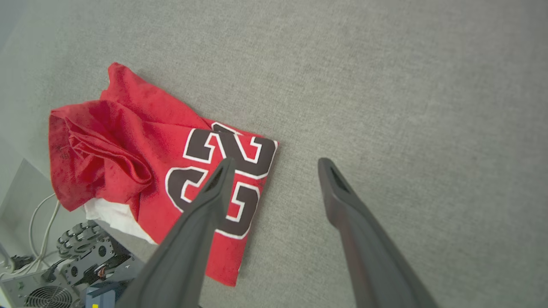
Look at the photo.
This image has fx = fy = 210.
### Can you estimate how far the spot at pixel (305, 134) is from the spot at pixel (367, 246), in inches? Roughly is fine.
~5 in

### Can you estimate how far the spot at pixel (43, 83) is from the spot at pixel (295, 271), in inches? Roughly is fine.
~18 in

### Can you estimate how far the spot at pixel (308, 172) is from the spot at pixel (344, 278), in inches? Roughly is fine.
~4 in

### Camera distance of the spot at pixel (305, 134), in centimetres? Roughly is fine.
~19 cm

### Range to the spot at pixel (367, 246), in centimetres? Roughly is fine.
~7 cm

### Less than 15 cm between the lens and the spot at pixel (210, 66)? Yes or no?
no

